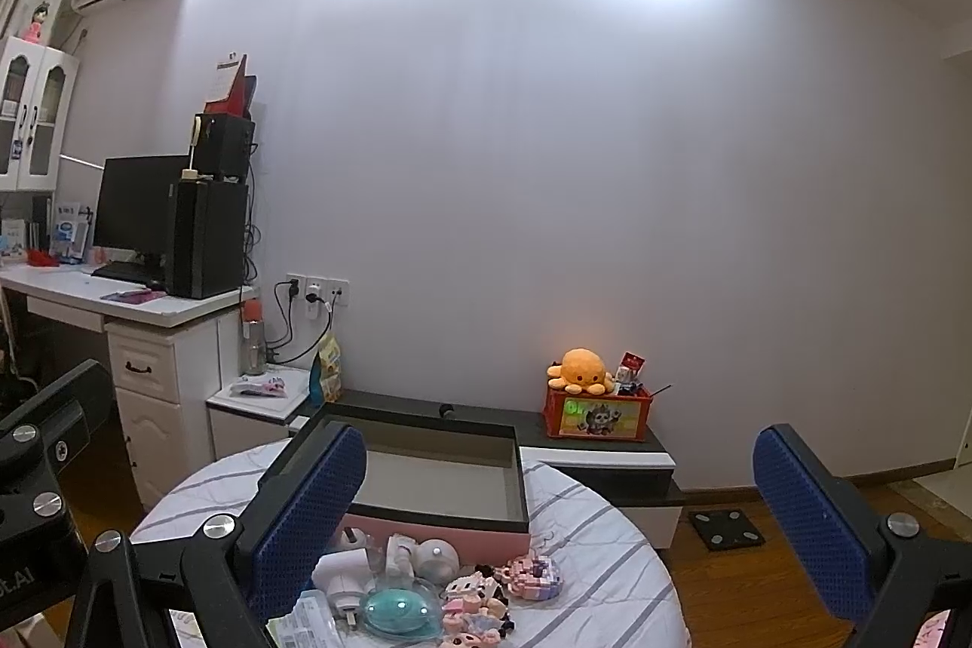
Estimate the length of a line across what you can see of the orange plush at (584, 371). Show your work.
Physical span ≈ 19.2 cm
Opposite edges: (547, 371), (607, 371)
Apparent span = 607 - 547 = 60 px
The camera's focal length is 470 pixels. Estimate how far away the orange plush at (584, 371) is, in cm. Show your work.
Depth = focal length · physical span / apparent span = 470 · 19.2 / 60 = 150.4 cm
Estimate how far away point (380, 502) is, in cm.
47.1
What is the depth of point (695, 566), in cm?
134.5
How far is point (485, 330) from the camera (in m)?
1.57
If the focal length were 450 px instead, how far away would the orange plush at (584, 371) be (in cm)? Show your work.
Depth = focal length · physical span / apparent span = 450 · 19.2 / 60 = 144.0 cm
